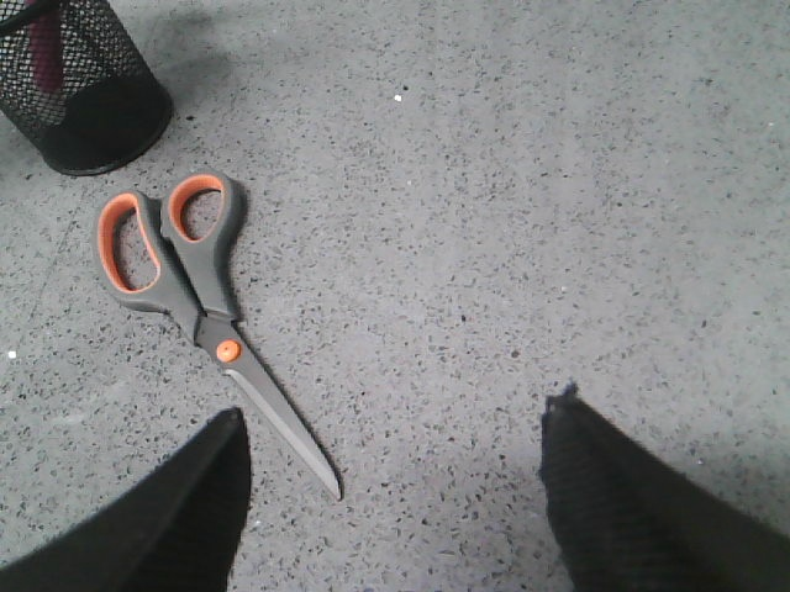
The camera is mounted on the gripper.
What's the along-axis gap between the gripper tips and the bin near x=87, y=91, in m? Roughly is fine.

Approx. 0.25 meters.

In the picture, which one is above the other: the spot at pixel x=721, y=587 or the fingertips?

The fingertips.

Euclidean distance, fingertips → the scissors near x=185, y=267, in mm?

Approx. 209 millimeters.

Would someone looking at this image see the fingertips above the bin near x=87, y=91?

No.

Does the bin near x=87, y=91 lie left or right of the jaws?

Left.

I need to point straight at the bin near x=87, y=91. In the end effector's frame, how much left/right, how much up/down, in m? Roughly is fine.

Left by 0.17 meters and up by 0.05 meters.

